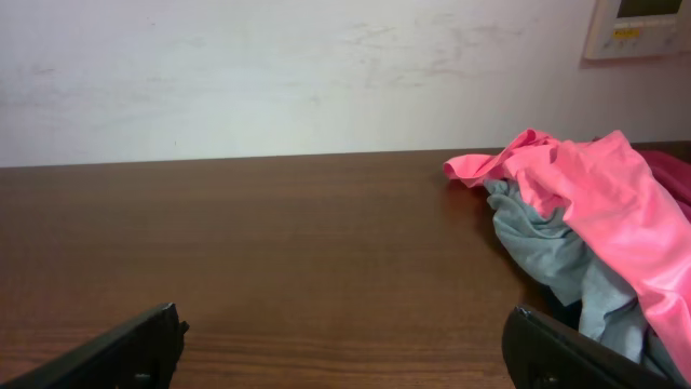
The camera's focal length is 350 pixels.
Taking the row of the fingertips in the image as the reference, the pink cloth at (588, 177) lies above it.
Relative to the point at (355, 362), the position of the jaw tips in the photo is higher.
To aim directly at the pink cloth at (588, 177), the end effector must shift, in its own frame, down.
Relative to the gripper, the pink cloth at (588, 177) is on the right.
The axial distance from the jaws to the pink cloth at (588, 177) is 0.26 m.
